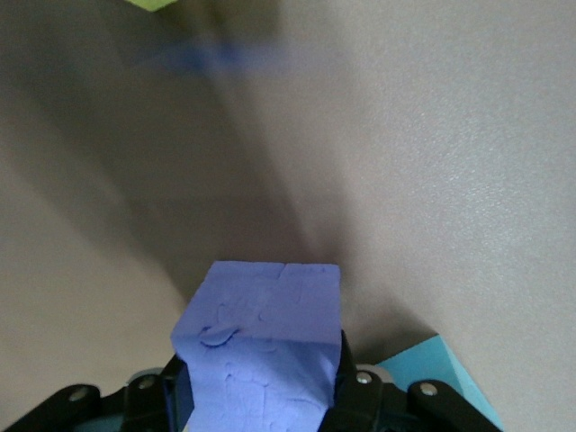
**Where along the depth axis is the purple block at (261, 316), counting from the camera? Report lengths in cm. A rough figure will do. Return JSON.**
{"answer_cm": 13}

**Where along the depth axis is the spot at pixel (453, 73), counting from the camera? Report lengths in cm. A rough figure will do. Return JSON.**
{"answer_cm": 13}

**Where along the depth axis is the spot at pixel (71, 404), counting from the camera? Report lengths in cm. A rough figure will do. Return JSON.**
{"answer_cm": 10}

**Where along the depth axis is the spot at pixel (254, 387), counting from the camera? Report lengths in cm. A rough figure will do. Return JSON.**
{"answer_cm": 12}

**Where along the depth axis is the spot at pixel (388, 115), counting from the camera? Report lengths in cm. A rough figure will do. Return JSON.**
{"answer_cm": 14}

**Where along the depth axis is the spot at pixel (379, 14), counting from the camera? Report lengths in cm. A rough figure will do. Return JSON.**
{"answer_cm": 13}

